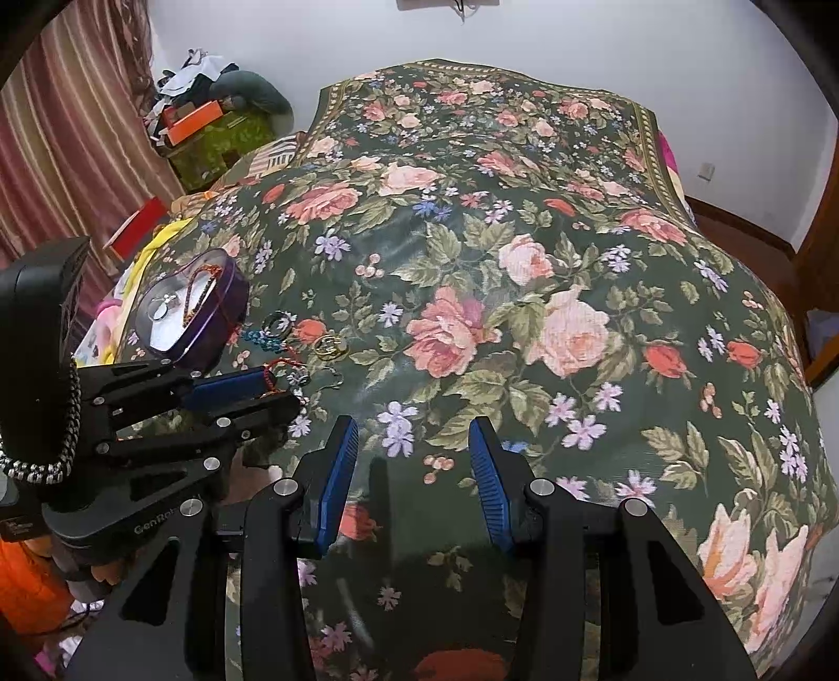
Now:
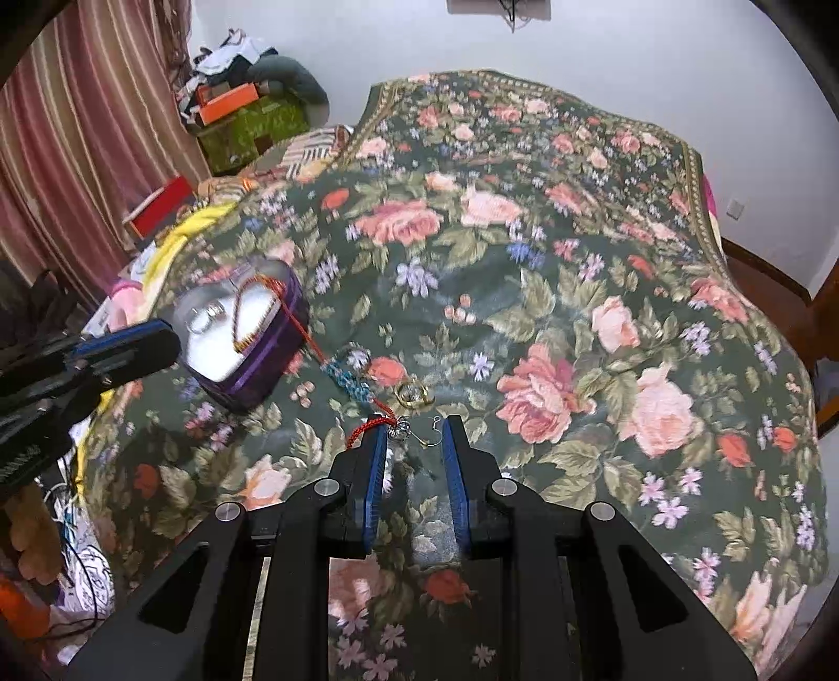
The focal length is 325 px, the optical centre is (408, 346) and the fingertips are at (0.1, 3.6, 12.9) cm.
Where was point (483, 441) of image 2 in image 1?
[389, 378]
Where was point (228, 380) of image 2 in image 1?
[175, 350]
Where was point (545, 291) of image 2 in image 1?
[451, 238]
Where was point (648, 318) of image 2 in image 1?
[567, 250]
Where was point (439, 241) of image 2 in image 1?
[354, 212]
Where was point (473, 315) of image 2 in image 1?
[381, 269]
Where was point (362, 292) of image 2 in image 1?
[288, 266]
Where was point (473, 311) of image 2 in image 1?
[382, 266]
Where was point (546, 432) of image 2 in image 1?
[452, 366]
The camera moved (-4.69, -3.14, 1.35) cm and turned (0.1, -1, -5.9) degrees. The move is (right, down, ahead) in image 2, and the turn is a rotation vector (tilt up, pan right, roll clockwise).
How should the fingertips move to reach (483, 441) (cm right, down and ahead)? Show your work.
Match in image 1: (389, 378)
Lens distortion: small
With the camera's turn undone = (389, 378) rotated by (-0.1, 1, 5.9) degrees = (391, 377)
Parallax in x = 391 - 483 = -92 px
Pixels from centre = 391 - 408 = -17 px
Depth = (focal length · move right - pixels from centre · move ahead) / parallax = (325 · (-4.69) - (-17) · 1.35) / (-92) = (-1524.25 - (-22.95)) / (-92) = -1501.3 / (-92) = 16.3 cm
Right of the camera ≈ 3.9 cm
Down from the camera ≈ 5.0 cm
From the fingertips = (right, down, depth) - fingertips = (3.9, 5.0, 16.3) - (0.1, 3.6, 12.9) = (3.8, 1.4, 3.4) cm
Between the fingers? no
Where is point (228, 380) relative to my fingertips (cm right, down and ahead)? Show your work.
Match in image 1: (175, 350)
Lens distortion: too large to triangulate
Depth by eye ≈ 15.8 cm
Right of the camera ≈ -9.9 cm
Down from the camera ≈ 1.9 cm
From the fingertips = (right, down, depth) - fingertips = (-9.9, 1.9, 15.8) - (0.1, 3.6, 12.9) = (-10.0, -1.7, 2.9) cm
Between the fingers? no
